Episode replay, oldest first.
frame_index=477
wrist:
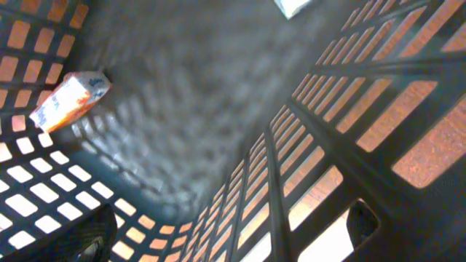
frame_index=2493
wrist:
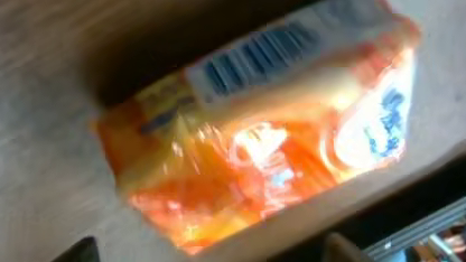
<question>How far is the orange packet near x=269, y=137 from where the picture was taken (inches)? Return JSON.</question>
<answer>{"result_in": 3.2}</answer>
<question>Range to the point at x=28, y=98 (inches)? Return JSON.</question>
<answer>{"result_in": 3.1}</answer>
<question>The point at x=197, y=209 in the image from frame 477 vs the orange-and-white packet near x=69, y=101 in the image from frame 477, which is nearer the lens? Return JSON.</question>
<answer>{"result": "orange-and-white packet near x=69, y=101 in the image from frame 477"}</answer>
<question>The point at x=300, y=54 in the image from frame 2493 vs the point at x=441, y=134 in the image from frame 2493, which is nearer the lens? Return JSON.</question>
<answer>{"result": "point at x=300, y=54 in the image from frame 2493"}</answer>
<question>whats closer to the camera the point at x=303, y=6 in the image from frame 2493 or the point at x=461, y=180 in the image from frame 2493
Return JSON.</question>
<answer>{"result": "point at x=303, y=6 in the image from frame 2493"}</answer>
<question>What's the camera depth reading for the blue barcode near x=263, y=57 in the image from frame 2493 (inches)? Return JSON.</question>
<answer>{"result_in": 3.1}</answer>
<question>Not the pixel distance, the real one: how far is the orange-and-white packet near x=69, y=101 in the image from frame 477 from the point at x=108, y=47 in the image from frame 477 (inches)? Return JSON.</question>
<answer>{"result_in": 3.0}</answer>
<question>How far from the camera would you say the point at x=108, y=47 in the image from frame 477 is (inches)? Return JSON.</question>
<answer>{"result_in": 10.8}</answer>
